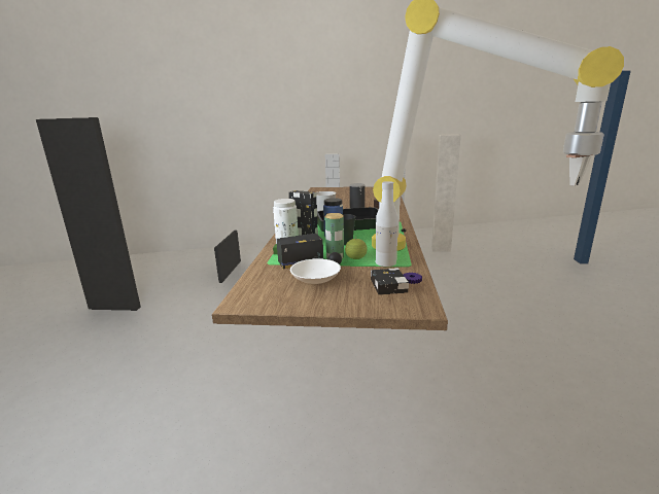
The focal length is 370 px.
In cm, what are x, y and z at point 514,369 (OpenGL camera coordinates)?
(90.6, -60.3, -183.5)

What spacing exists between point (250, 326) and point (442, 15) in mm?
1880

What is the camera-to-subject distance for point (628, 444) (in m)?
1.417

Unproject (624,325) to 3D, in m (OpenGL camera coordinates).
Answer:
(1.712, -0.457, -2.173)

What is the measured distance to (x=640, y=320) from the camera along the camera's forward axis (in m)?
2.219

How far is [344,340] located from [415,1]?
1.652 metres

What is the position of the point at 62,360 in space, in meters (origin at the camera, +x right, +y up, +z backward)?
(-1.436, -0.611, -2.013)

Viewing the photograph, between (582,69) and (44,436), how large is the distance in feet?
7.222

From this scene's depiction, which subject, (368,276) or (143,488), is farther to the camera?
(143,488)

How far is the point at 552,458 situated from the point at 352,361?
913mm

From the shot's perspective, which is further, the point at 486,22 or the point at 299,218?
the point at 299,218

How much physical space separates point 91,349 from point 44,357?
0.224 meters

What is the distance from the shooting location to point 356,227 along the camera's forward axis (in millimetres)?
1379

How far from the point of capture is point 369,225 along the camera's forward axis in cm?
138.4

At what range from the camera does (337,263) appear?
100.5 cm

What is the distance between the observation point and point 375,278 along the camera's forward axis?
921 millimetres

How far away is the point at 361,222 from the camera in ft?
4.512

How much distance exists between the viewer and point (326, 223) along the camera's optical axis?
1.070 metres

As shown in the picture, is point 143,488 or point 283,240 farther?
point 143,488

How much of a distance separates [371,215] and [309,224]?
0.398 metres

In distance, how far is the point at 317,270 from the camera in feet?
3.379
